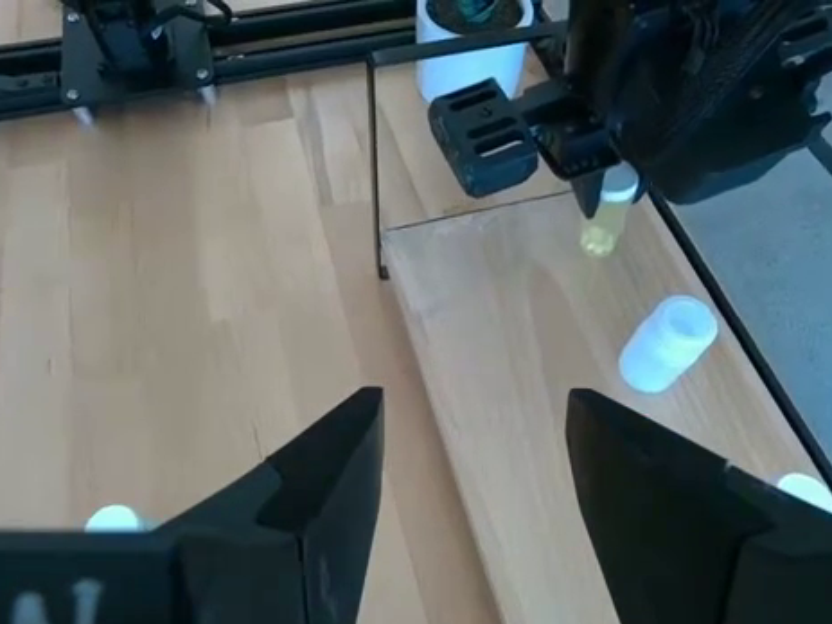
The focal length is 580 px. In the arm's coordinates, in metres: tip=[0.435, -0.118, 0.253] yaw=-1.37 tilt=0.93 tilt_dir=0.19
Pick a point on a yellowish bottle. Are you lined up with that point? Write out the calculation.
Yellowish bottle: at (604, 225)
Going straight down, the gripper lands at: (431, 599)
Error right in the picture: about 0.104 m
Error up in the picture: about 0.196 m
Picture right, in the arm's axes = (cos(yaw), sin(yaw)) = (cos(-1.37), sin(-1.37)) = (0.199, -0.980)
Picture up, in the arm's axes = (-sin(yaw), cos(yaw)) = (0.980, 0.199)
Move = error right * picture right + error up * picture up = 0.104 * (0.199, -0.980) + 0.196 * (0.980, 0.199) = (0.213, -0.063) m
Goal = tip + move = (0.435, -0.118) + (0.213, -0.063) = (0.648, -0.181) m
Length of the move = sqrt(0.213^2 + (-0.063)^2) = 0.222 m
Lined up (within 0.02 m)? 0.222 >= 0.02, so no
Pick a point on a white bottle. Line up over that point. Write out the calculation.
White bottle: at (671, 338)
Going straight down, the gripper lands at: (431, 599)
Error right in the picture: about 0.123 m
Error up in the picture: about 0.112 m
Picture right, in the arm's axes = (cos(yaw), sin(yaw)) = (cos(-1.37), sin(-1.37)) = (0.199, -0.980)
Picture up, in the arm's axes = (-sin(yaw), cos(yaw)) = (0.980, 0.199)
Move = error right * picture right + error up * picture up = 0.123 * (0.199, -0.980) + 0.112 * (0.980, 0.199) = (0.134, -0.098) m
Goal = tip + move = (0.435, -0.118) + (0.134, -0.098) = (0.569, -0.216) m
Length of the move = sqrt(0.134^2 + (-0.098)^2) = 0.166 m
Lined up to begin with (within 0.02 m)? 0.166 >= 0.02, so no
